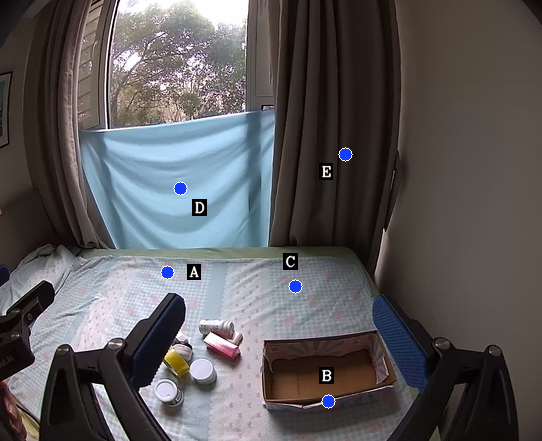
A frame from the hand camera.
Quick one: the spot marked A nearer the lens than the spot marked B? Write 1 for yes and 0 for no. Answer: 0
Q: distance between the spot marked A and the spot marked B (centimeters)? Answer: Roughly 68.7cm.
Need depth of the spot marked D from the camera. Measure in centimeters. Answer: Roughly 98.1cm.
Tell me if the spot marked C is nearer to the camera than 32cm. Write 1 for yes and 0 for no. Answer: 0
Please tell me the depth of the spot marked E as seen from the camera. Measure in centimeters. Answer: Roughly 78.0cm.
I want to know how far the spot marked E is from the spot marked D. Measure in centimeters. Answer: Roughly 74.0cm.
